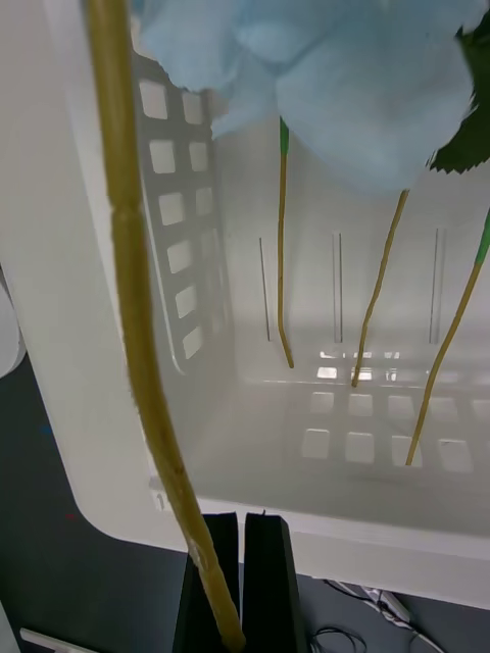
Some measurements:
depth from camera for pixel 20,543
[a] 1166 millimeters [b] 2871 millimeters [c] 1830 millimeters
[c]

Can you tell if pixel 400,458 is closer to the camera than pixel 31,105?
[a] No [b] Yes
[b]

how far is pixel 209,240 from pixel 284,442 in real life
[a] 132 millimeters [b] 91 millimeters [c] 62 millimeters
[a]

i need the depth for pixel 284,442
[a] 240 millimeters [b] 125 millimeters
[a]

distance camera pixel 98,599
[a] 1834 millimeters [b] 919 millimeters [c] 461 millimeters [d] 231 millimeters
[a]

